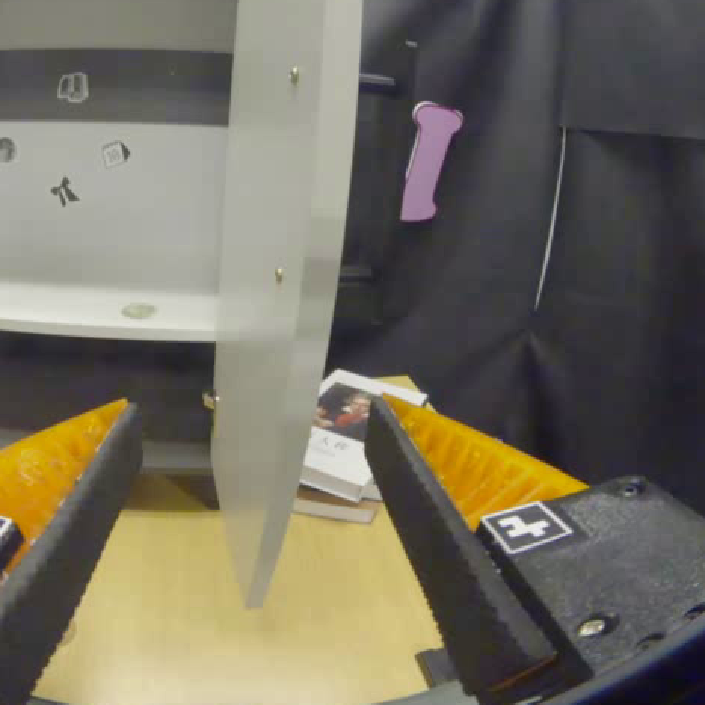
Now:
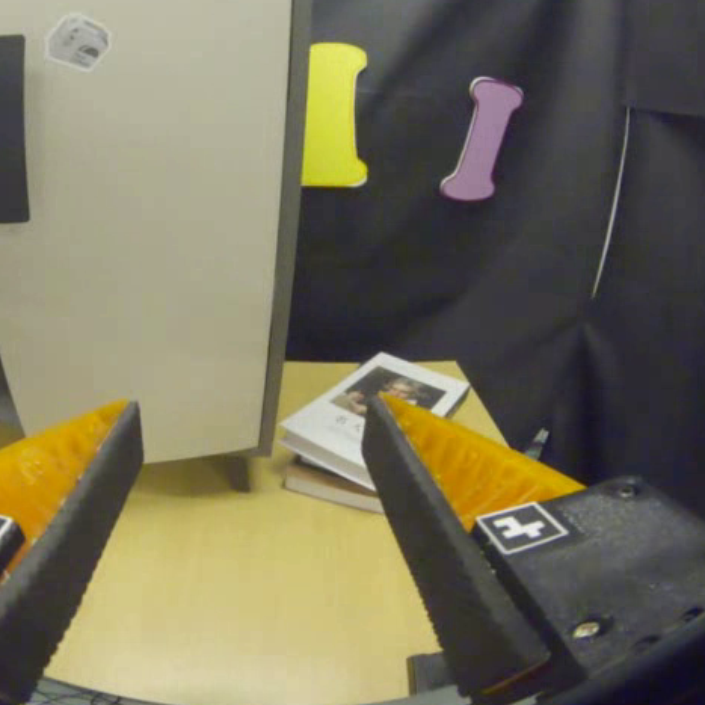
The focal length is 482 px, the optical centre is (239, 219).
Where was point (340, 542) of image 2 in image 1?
[321, 554]
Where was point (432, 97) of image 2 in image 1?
[376, 122]
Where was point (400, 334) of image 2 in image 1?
[352, 352]
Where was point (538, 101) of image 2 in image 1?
[477, 124]
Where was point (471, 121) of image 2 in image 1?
[414, 145]
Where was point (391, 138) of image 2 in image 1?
hidden
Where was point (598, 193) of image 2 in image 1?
[537, 209]
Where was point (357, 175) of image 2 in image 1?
hidden
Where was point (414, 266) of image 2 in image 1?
[360, 285]
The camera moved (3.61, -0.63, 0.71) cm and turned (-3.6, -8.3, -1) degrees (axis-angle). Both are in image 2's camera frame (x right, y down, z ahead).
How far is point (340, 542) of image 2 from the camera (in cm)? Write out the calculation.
In image 1: (321, 554)
Lens distortion: too large to triangulate
Depth by eye ~ 48.2 cm
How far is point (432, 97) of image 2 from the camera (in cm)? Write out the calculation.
In image 1: (376, 122)
Lens distortion: too large to triangulate
Depth by eye ~ 90.1 cm
